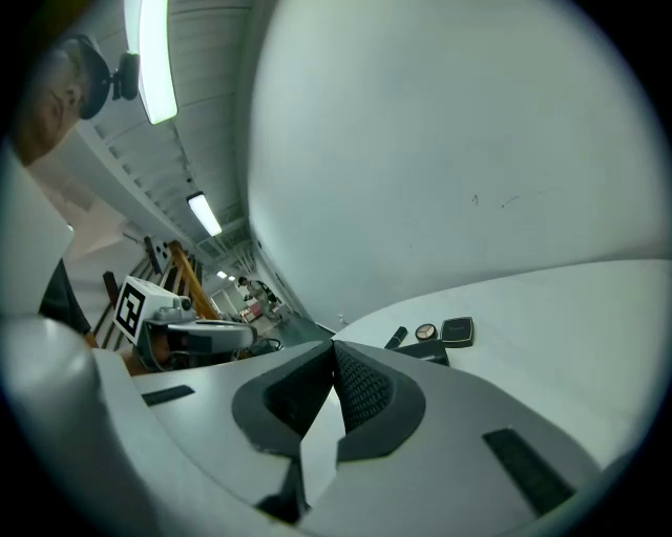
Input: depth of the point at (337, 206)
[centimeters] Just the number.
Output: 69.1
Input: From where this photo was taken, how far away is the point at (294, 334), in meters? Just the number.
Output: 2.910
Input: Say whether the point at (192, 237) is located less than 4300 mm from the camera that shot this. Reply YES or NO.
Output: YES
